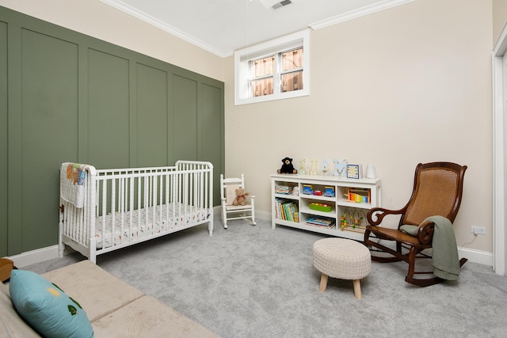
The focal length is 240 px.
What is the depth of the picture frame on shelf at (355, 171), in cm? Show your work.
Endpoints: (346, 171), (362, 171)
Actual size ≈ 20.0 cm
Apparent size = 362 - 346 = 16 px
Depth = focal length · actual size / apparent size = 240 · 20.0 / 16 = 300.0 cm
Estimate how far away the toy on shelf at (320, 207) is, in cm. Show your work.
Endpoints: (308, 204), (332, 208)
Actual size ≈ 31.4 cm
Apparent size = √((332 - 308)² + (208 - 204)²) = 24 px
Depth = focal length · actual size / apparent size = 240 · 31.4 / 24 = 314.0 cm
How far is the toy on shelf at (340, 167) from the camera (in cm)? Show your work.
Endpoints: (338, 159), (338, 176)
Actual size ≈ 22.7 cm
Apparent size = 176 - 159 = 17 px
Depth = focal length · actual size / apparent size = 240 · 22.7 / 17 = 320.5 cm
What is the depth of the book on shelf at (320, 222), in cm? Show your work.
Endpoints: (306, 219), (335, 223)
Actual size ≈ 38.5 cm
Apparent size = √((335 - 306)² + (223 - 219)²) = 29 px
Depth = focal length · actual size / apparent size = 240 · 38.5 / 29 = 318.6 cm
